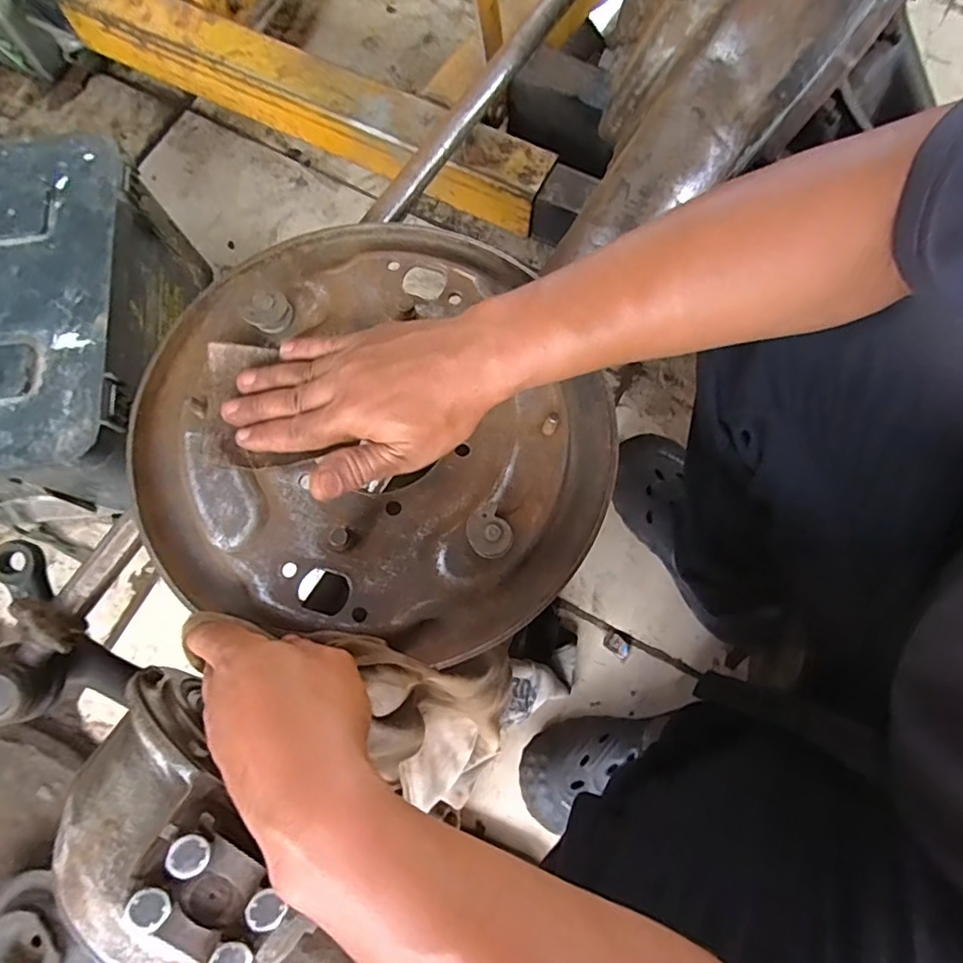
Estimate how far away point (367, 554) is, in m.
0.34
